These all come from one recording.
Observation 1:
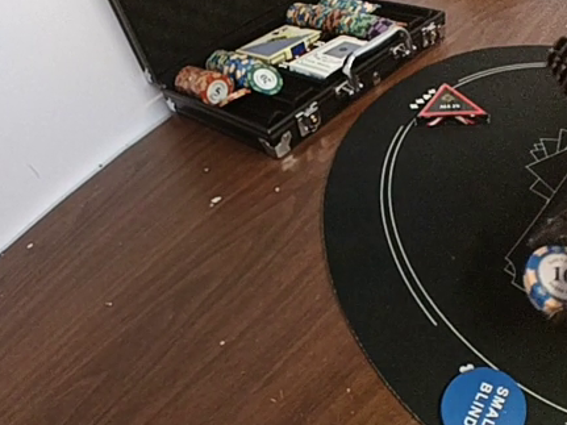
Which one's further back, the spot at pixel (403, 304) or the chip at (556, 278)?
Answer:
The spot at pixel (403, 304) is deeper.
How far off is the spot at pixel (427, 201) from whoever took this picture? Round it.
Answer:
13 inches, roughly.
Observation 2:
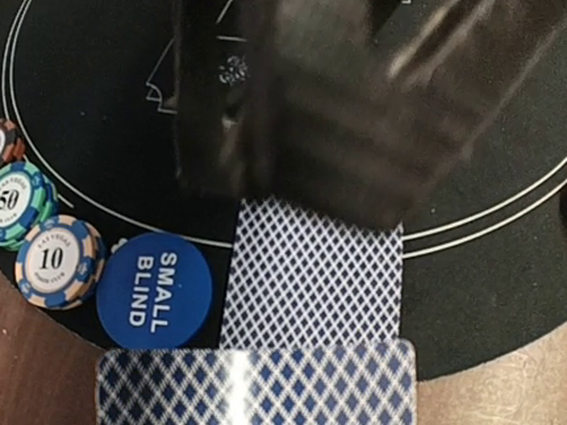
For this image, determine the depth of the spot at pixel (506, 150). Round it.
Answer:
The depth is 7 inches.
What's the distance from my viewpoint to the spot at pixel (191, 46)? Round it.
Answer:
4 inches from the camera.
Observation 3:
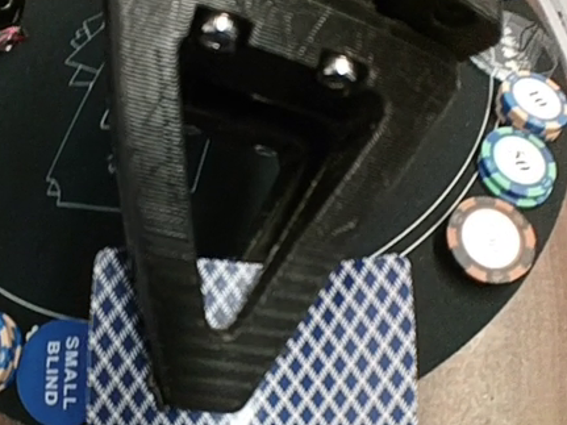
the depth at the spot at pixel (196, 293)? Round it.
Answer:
The depth is 3 inches.
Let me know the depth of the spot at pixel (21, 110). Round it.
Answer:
10 inches from the camera.
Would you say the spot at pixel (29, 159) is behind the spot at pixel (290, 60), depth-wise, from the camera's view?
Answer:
yep
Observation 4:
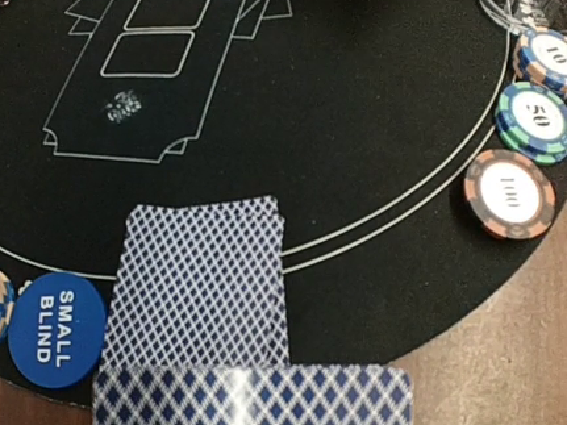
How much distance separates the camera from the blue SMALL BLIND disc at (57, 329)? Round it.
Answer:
Approximately 6 inches.
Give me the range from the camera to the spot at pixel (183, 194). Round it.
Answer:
It's roughly 7 inches from the lens.
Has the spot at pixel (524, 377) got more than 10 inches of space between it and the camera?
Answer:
nope
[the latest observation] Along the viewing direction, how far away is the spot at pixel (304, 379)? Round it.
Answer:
Somewhere near 3 inches.
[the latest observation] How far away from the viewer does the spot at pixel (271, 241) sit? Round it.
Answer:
The camera is 6 inches from the spot at pixel (271, 241).
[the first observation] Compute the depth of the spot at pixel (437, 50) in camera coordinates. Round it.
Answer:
Somewhere near 19 inches.
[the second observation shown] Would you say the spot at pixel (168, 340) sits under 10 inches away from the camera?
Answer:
yep
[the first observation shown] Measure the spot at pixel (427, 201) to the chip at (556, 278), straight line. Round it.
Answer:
approx 6 inches
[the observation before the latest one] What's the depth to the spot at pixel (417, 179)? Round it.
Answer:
It's about 8 inches away.
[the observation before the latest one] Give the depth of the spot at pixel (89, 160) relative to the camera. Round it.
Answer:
9 inches from the camera.
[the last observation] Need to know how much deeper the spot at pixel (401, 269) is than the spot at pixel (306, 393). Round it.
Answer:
I'd say 4 inches.
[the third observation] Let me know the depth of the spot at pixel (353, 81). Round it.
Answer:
The spot at pixel (353, 81) sits about 3 inches away.
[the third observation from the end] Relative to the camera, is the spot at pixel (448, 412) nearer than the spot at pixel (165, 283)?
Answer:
yep
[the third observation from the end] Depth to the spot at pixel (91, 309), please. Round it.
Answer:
Its depth is about 6 inches.
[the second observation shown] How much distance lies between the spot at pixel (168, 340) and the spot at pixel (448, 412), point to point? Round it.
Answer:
I'd say 4 inches.
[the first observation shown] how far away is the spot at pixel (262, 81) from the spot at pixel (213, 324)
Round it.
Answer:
About 11 inches.
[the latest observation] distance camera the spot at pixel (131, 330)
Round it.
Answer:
Looks like 6 inches.
